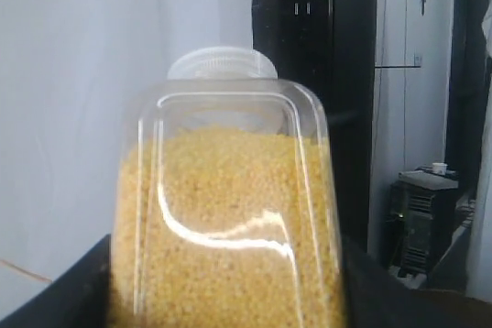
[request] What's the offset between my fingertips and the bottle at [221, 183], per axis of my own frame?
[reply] 0.001 m left, 0.027 m up and 0.006 m back.
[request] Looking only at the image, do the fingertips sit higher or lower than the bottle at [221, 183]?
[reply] Lower.
